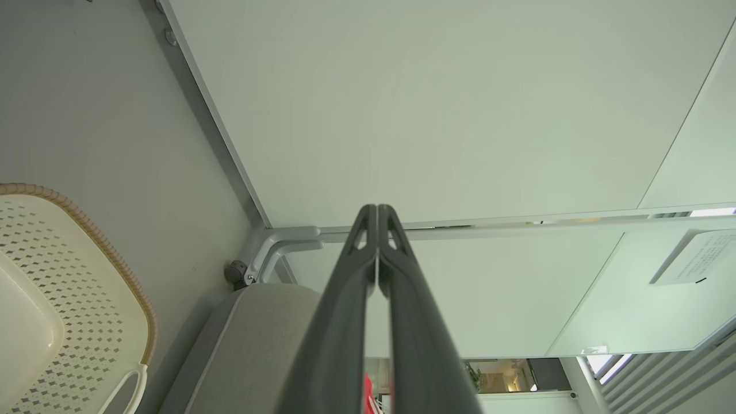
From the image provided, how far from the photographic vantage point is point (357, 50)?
0.582 metres

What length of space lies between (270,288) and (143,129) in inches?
18.08

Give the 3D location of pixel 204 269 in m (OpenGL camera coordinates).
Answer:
(-0.412, -0.180, -0.705)

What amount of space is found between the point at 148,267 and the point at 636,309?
161.8 cm

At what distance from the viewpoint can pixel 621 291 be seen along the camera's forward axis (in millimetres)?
997

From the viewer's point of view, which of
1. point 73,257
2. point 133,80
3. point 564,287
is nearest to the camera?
point 73,257

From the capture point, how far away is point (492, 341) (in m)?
1.287

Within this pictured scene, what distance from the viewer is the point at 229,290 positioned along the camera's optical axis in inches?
31.25

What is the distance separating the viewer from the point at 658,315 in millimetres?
1082

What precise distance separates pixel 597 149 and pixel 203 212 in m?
0.999

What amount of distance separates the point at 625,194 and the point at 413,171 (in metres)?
0.587

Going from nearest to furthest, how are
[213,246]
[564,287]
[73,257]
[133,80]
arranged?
[73,257] → [133,80] → [213,246] → [564,287]

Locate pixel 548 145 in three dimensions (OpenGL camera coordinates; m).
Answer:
(0.441, 0.129, -0.680)

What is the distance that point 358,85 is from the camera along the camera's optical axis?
62.7cm

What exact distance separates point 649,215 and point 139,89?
134.4 cm

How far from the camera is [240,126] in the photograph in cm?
70.4

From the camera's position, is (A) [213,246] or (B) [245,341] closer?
(B) [245,341]

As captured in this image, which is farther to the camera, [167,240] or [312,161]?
[312,161]

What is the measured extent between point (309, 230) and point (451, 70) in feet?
2.012

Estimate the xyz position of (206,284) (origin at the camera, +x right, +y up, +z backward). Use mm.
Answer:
(-409, -218, -705)

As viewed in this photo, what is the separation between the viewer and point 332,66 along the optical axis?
605 millimetres

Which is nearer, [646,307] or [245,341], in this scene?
[245,341]

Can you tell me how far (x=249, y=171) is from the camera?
78.7 centimetres
